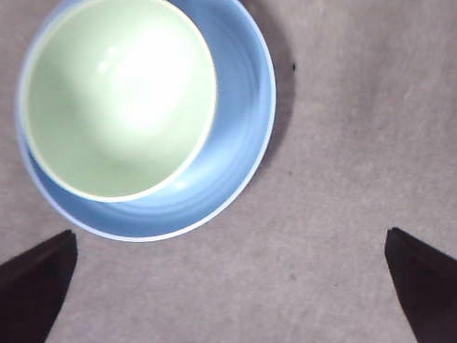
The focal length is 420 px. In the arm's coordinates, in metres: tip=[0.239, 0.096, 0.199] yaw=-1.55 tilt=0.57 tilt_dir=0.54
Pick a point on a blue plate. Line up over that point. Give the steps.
Blue plate: pixel (226, 164)
Where the gripper would land: (309, 214)
Offset right in the image ≈ -0.057 m
Offset up in the image ≈ 0.035 m
Image right, in the arm's axes = (cos(yaw), sin(yaw)) = (cos(-1.55), sin(-1.55)) = (0.021, -1.000)
Image up, in the arm's axes = (-sin(yaw), cos(yaw)) = (1.000, 0.021)
Move = offset right * image right + offset up * image up = -0.057 * (0.021, -1.000) + 0.035 * (1.000, 0.021) = (0.034, 0.058) m
Target = tip + move = (0.239, 0.096) + (0.034, 0.058) = (0.273, 0.154) m
Length of the move = sqrt(0.034^2 + 0.058^2) = 0.067 m
Lined up already (within 0.02 m)? 0.067 >= 0.02, so no
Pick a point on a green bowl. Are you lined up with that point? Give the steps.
Green bowl: pixel (118, 95)
Where the gripper would land: (309, 214)
Offset right in the image ≈ -0.144 m
Offset up in the image ≈ 0.089 m
Image right, in the arm's axes = (cos(yaw), sin(yaw)) = (cos(-1.55), sin(-1.55)) = (0.021, -1.000)
Image up, in the arm's axes = (-sin(yaw), cos(yaw)) = (1.000, 0.021)
Move = offset right * image right + offset up * image up = -0.144 * (0.021, -1.000) + 0.089 * (1.000, 0.021) = (0.086, 0.146) m
Target = tip + move = (0.239, 0.096) + (0.086, 0.146) = (0.325, 0.242) m
Length of the move = sqrt(0.086^2 + 0.146^2) = 0.169 m
Lined up (within 0.02 m)? 0.169 >= 0.02, so no
